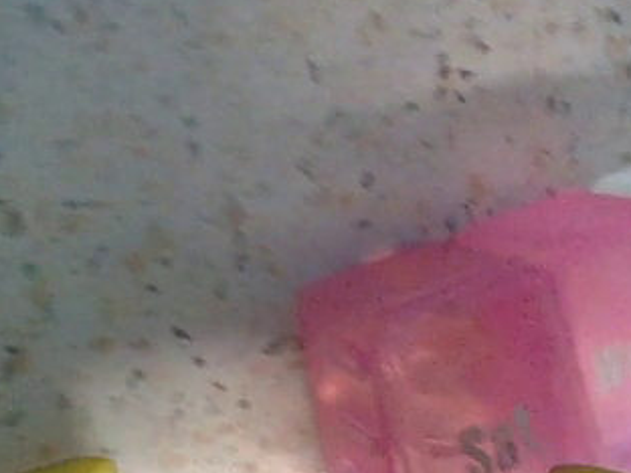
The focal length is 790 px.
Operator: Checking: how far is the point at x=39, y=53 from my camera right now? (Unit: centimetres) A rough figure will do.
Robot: The point at x=39, y=53 sits about 9cm away.
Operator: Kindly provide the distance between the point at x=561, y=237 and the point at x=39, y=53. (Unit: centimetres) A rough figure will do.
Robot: 7cm
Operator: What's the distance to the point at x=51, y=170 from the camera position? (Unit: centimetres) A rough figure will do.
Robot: It's roughly 9cm from the lens.
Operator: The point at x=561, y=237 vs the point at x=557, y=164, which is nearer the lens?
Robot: Pretty sure it's the point at x=561, y=237.
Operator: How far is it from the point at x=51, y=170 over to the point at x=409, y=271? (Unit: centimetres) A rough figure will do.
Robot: Around 5cm, point to point.
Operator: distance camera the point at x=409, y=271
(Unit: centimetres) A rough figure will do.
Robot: The depth is 10cm.
